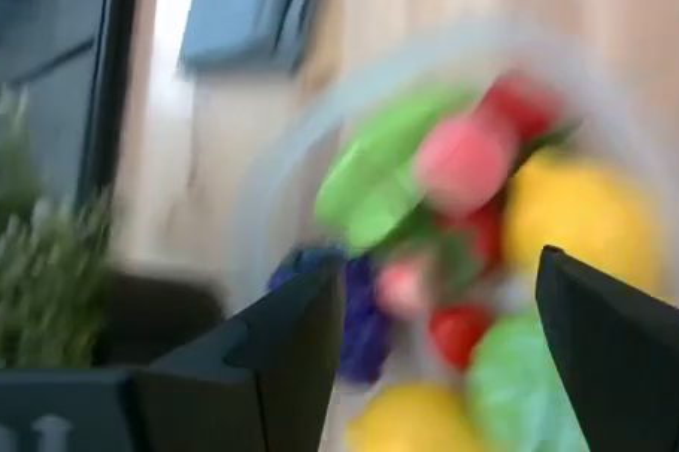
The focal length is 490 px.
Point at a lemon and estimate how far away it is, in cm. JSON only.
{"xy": [578, 211], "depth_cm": 14.3}
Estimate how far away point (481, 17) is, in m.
0.22
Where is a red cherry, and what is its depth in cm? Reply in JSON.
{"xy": [458, 324], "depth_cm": 17.5}
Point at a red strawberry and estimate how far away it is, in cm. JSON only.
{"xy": [523, 100], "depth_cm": 16.8}
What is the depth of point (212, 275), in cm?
30.3
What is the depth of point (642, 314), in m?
0.07
